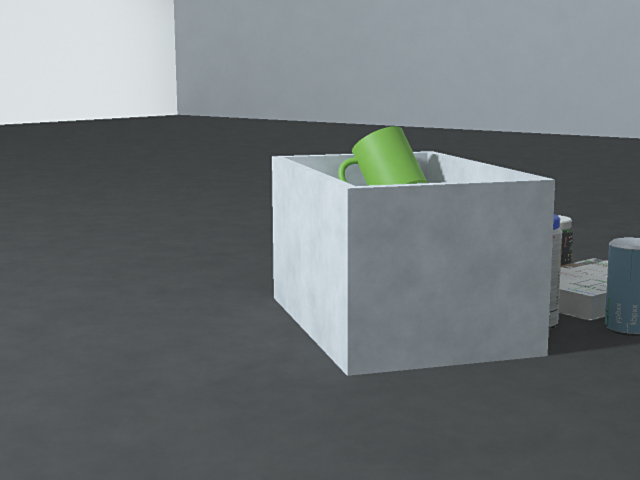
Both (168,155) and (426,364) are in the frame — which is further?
(168,155)

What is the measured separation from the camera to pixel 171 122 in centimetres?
574.9

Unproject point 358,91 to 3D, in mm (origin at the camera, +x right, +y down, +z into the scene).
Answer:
(229, -884, 5509)

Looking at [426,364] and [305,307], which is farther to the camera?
[305,307]

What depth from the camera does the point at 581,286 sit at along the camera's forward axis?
135.3 cm

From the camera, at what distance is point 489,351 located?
44.27 inches

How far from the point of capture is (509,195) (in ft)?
3.59

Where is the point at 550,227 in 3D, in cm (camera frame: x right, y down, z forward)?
(27.8, -1.5, 111.7)

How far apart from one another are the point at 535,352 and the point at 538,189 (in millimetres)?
203

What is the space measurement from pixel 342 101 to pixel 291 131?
2.497 ft

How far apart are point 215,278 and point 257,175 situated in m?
1.47

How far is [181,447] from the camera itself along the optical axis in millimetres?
879

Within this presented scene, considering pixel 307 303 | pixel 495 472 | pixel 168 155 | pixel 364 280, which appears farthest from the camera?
pixel 168 155

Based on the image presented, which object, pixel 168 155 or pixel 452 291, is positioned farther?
pixel 168 155

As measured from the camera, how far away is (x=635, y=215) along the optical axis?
7.202 feet

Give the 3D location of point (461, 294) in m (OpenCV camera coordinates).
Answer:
(0.168, 0.065, 1.100)

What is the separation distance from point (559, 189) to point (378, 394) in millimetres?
1775

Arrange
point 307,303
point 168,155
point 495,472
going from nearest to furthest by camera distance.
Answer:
1. point 495,472
2. point 307,303
3. point 168,155

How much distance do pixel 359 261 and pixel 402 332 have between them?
0.340 ft

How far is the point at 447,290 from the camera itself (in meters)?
1.09

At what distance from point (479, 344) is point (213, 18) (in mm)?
5459

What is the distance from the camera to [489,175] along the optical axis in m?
1.24

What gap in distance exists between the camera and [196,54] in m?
6.42
